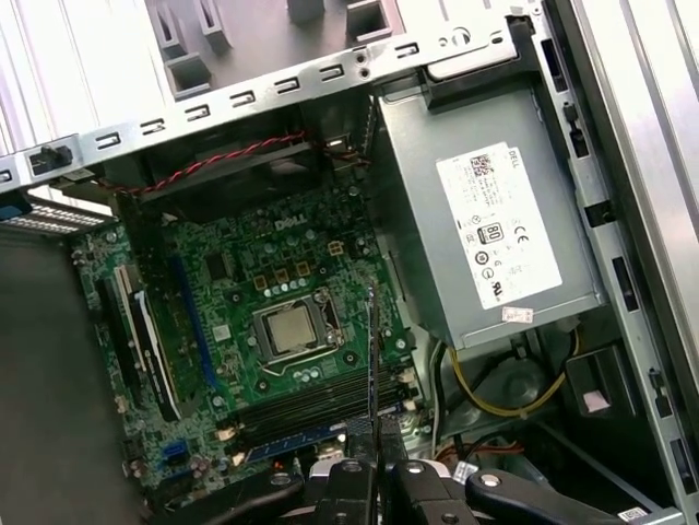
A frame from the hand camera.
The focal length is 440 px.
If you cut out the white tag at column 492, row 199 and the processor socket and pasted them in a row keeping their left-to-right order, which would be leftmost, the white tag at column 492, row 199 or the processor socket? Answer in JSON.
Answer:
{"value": "the processor socket"}
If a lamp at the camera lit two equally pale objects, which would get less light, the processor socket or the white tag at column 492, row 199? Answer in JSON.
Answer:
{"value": "the processor socket"}
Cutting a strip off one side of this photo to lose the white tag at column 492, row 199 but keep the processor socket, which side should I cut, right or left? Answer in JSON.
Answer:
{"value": "right"}
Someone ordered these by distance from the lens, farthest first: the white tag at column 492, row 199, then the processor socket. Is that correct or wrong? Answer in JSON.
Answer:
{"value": "wrong"}
